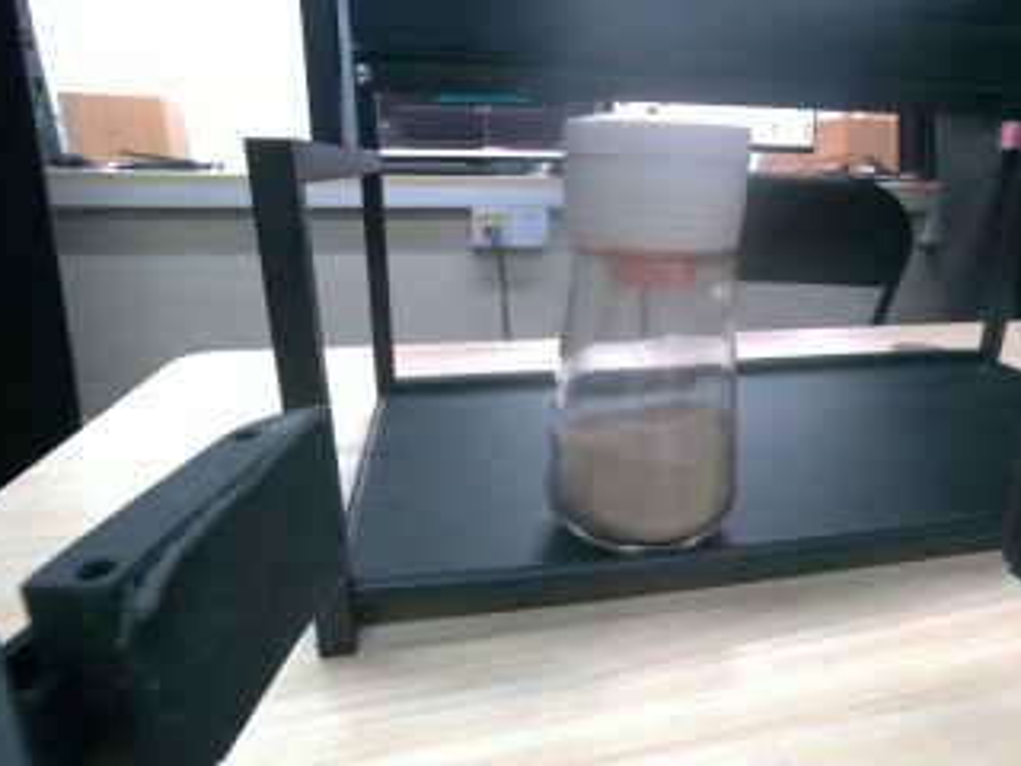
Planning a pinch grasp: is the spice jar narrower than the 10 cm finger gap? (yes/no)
yes
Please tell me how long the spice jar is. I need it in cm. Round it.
15 cm, roughly.
